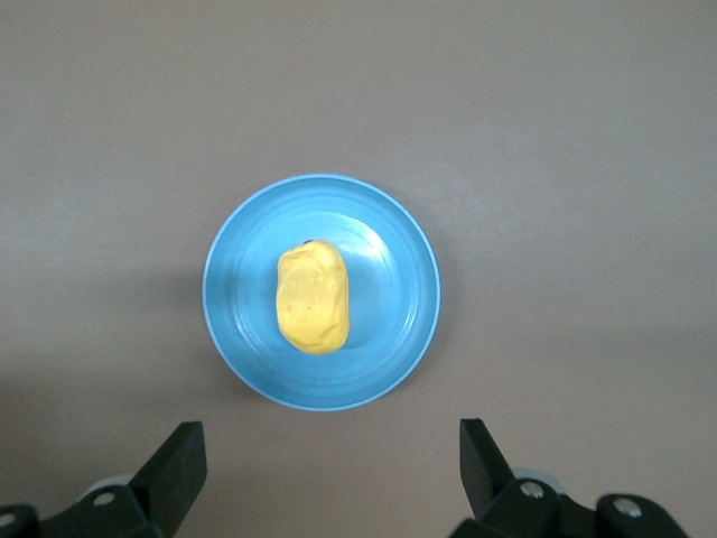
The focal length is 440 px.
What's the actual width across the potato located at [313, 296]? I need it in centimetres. 5.6 centimetres.
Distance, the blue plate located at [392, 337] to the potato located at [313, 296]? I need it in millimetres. 85 millimetres.
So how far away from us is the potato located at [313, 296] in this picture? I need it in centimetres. 33.0 centimetres.
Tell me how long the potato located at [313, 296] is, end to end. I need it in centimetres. 8.9 centimetres.
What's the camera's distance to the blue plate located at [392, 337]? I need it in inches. 14.6 inches.
